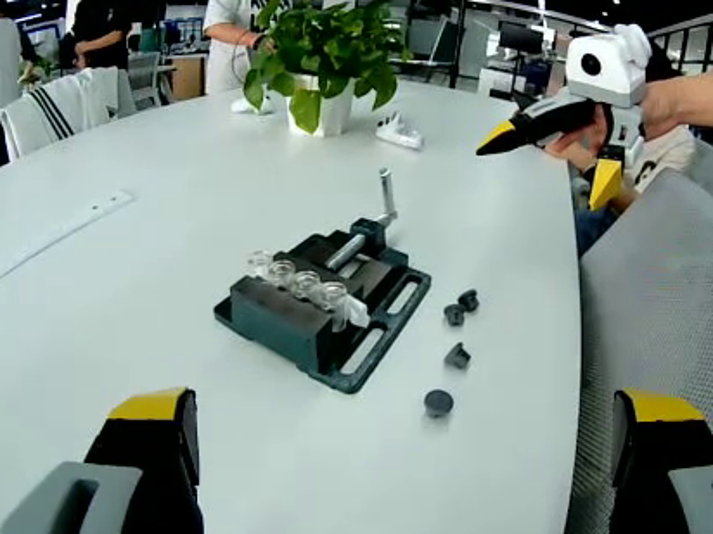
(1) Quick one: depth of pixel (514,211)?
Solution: 496 millimeters
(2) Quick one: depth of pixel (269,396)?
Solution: 233 millimeters
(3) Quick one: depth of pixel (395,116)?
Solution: 711 millimeters
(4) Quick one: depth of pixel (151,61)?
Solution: 2421 millimeters
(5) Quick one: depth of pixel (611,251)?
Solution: 342 millimeters
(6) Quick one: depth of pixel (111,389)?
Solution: 215 millimeters
